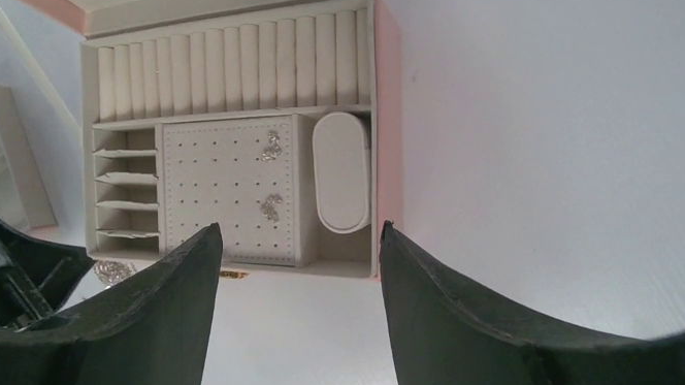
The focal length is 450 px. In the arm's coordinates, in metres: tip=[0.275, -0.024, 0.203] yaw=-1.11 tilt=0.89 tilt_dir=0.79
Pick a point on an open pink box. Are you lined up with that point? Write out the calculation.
Open pink box: pixel (384, 140)
Going straight down, the gripper lands at: (374, 200)
Gap right in the picture: about 0.001 m
Gap up in the picture: about 0.034 m
Picture right, in the arm's axes = (cos(yaw), sin(yaw)) = (cos(-1.11), sin(-1.11)) = (0.445, -0.896)
Picture up, in the arm's axes = (-sin(yaw), cos(yaw)) = (0.896, 0.445)
Move = gap right * picture right + gap up * picture up = 0.001 * (0.445, -0.896) + 0.034 * (0.896, 0.445) = (0.031, 0.014) m
Target = tip + move = (0.275, -0.024) + (0.031, 0.014) = (0.306, -0.010) m
Distance to move = sqrt(0.031^2 + 0.014^2) = 0.034 m
Lined up (within 0.02 m)? 0.034 >= 0.02, so no
